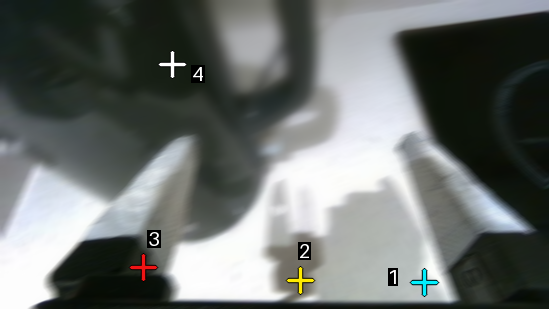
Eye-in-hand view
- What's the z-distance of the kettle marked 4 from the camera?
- That's 0.135 m.
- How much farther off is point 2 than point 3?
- About 0.160 m.
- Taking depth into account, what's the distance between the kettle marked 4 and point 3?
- It comes to 0.097 m.
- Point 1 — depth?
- About 0.223 m.
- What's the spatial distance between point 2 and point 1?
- Looks like 0.100 m.
